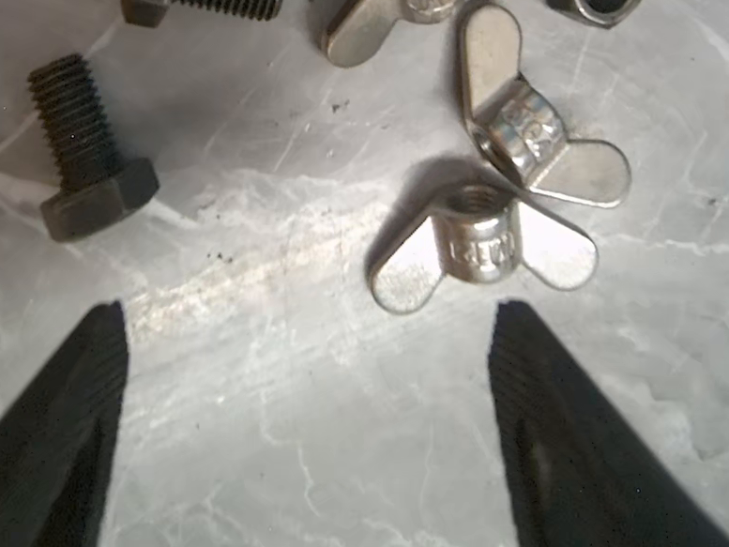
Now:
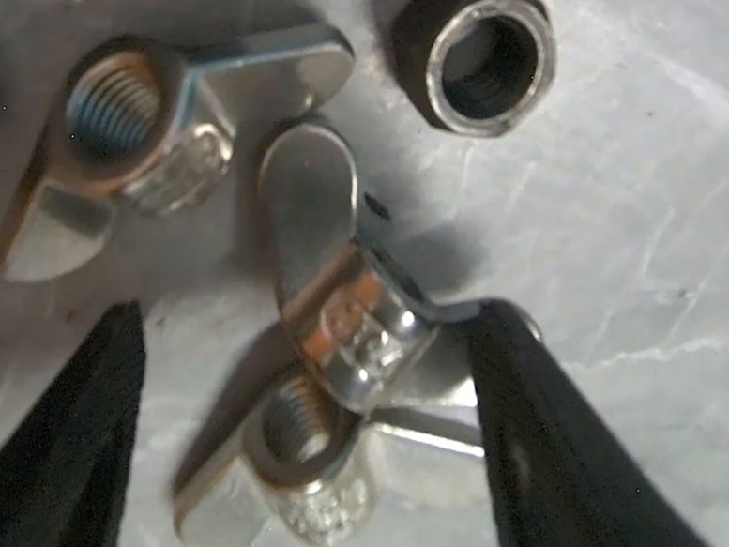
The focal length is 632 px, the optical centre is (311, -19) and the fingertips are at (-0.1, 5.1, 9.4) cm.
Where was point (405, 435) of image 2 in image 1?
[540, 218]
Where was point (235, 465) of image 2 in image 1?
[422, 225]
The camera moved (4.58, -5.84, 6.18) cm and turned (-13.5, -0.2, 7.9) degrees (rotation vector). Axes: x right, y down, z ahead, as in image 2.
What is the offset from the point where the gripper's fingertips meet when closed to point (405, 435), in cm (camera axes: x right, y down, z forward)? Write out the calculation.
In image 1: (540, 218)
Lens distortion: small
Without the rotation = (540, 218) rotated by (13.5, 0.2, -7.9) degrees = (550, 28)
Shift in y = 28 - 435 = -407 px
Pixels from centre = 28 - (-19) = 47 px
Depth = (focal length × move down - pixels from centre × move ahead) / shift = (632 × (-5.84) - 47 × 6.18) / (-407) = (-3690.88 - 290.46) / (-407) = -3981.34 / (-407) = 9.8 cm
Right of the camera ≈ 1.5 cm
Down from the camera ≈ 6.6 cm
From the fingertips = (right, down, depth) - fingertips = (1.5, 6.6, 9.8) - (-0.1, 5.1, 9.4) = (1.6, 1.5, 0.4) cm
Between the fingers? maybe
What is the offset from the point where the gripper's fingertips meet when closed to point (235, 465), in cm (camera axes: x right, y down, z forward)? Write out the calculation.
In image 1: (422, 225)
Lens distortion: small
Without the rotation = (422, 225) rotated by (13.5, 0.2, -7.9) degrees = (439, 50)
Shift in y = 50 - 465 = -415 px
Pixels from centre = 50 - (-19) = 69 px
Depth = (focal length × move down - pixels from centre × move ahead) / shift = (632 × (-5.84) - 69 × 6.18) / (-415) = (-3690.88 - 426.42) / (-415) = -4117.3 / (-415) = 9.9 cm
Right of the camera ≈ -1.2 cm
Down from the camera ≈ 7.1 cm
From the fingertips = (right, down, depth) - fingertips = (-1.2, 7.1, 9.9) - (-0.1, 5.1, 9.4) = (-1.1, 2.0, 0.5) cm
Between the fingers? no
